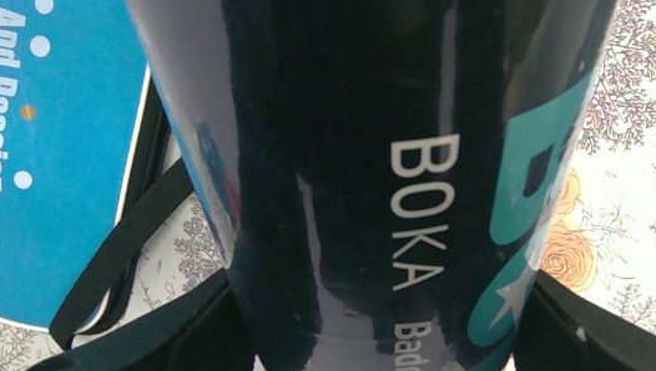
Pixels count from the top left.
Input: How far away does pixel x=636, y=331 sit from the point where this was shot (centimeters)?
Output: 8.2 centimetres
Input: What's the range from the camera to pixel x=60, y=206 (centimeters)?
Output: 33.2 centimetres
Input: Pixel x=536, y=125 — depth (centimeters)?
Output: 6.1 centimetres
